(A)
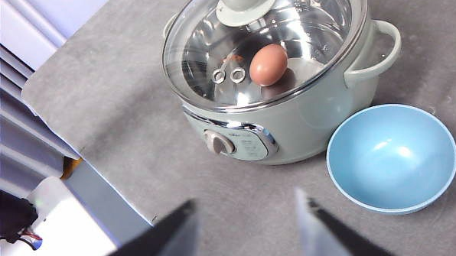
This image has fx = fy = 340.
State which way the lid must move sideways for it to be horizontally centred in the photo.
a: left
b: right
a
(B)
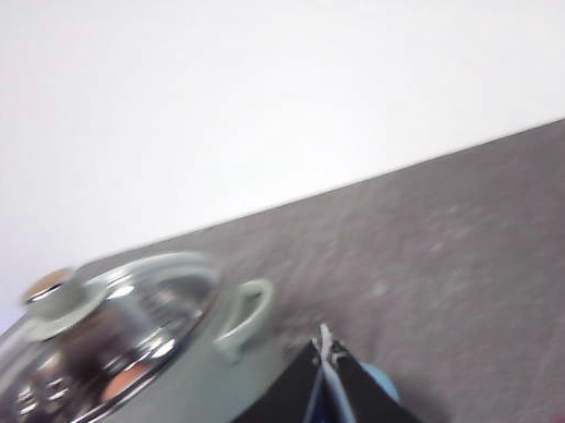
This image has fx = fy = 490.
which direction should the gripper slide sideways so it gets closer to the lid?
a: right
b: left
b
